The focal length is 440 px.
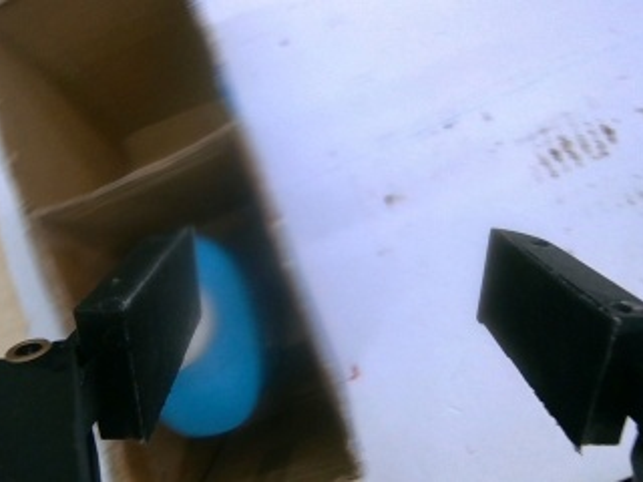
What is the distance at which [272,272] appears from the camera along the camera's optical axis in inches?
13.07

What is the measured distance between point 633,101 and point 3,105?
1.396 feet

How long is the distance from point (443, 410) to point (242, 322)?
22.0 centimetres

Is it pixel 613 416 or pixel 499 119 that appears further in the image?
pixel 499 119

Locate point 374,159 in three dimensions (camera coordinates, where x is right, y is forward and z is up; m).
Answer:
(0.041, 0.347, 0.064)

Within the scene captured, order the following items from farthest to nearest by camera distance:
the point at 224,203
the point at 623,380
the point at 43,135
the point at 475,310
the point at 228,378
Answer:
the point at 475,310 → the point at 224,203 → the point at 43,135 → the point at 228,378 → the point at 623,380

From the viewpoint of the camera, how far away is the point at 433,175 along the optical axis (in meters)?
0.346

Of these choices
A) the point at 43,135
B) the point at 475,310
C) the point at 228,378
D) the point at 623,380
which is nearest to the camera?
the point at 623,380

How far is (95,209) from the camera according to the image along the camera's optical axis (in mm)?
190

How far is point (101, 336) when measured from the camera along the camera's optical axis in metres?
0.068

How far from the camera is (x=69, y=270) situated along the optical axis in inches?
7.33

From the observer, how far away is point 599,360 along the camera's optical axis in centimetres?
7.1

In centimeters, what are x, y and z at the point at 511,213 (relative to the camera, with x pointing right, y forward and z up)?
(14.6, 34.5, 2.1)

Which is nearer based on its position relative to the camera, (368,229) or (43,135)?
(43,135)

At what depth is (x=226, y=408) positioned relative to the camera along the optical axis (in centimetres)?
17.3

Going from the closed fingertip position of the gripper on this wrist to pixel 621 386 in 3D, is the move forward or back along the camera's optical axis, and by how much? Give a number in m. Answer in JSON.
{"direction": "back", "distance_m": 0.042}

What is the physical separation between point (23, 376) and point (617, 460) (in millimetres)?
399

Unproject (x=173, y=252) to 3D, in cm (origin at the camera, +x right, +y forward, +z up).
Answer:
(-3.2, 9.1, -0.2)

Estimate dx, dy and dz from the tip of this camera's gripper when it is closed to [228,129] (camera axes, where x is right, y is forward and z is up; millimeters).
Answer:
(-43, 68, 55)

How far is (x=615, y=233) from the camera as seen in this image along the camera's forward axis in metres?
0.345

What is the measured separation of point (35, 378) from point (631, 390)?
3.58 inches

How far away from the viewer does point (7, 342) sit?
13.65 inches

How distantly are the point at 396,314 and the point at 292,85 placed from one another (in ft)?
0.655

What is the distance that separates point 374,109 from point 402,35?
67 mm

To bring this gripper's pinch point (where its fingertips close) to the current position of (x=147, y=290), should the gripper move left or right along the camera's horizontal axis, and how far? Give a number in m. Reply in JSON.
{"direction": "left", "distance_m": 0.035}

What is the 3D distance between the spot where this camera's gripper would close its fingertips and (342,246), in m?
0.226
